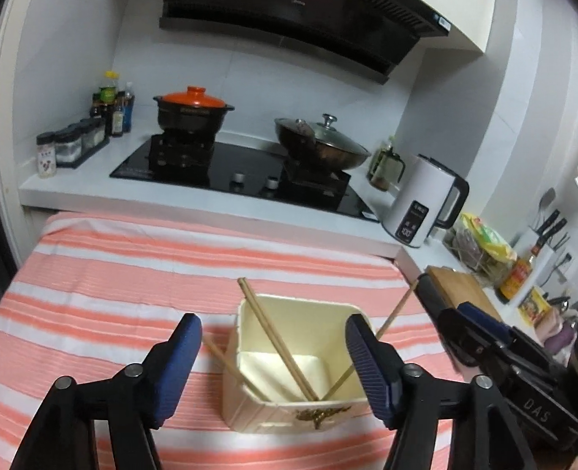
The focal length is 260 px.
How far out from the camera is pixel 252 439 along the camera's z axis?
23.9 centimetres

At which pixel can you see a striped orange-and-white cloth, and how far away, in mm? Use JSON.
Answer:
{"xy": [106, 292], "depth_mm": 332}

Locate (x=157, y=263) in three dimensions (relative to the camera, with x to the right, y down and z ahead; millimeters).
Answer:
(-235, 48, 424)

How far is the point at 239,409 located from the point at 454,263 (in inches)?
30.49

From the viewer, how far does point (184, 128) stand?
0.649 m

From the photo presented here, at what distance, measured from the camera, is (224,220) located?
1.761 feet

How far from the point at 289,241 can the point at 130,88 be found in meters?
0.843

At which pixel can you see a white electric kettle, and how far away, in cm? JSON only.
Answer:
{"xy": [423, 208], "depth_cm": 62.9}

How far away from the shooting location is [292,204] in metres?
0.663

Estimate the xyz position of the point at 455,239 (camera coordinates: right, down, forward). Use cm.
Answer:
(57.2, 0.7, 76.6)

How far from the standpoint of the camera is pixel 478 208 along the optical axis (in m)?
0.784

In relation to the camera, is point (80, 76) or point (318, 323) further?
point (80, 76)

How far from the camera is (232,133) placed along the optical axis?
3.254 ft

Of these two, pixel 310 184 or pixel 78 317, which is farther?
pixel 310 184

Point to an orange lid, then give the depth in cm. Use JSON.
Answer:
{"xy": [194, 98], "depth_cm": 62.3}

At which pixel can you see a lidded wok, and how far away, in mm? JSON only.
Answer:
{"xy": [321, 144], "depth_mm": 669}

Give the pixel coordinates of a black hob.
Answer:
(233,170)

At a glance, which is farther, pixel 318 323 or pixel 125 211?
pixel 125 211

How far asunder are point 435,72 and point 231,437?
130.6cm

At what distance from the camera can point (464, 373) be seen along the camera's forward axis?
384 mm

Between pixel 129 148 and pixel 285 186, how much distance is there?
52.0 centimetres

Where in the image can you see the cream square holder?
(300, 364)

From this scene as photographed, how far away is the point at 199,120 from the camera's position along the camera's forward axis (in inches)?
25.36
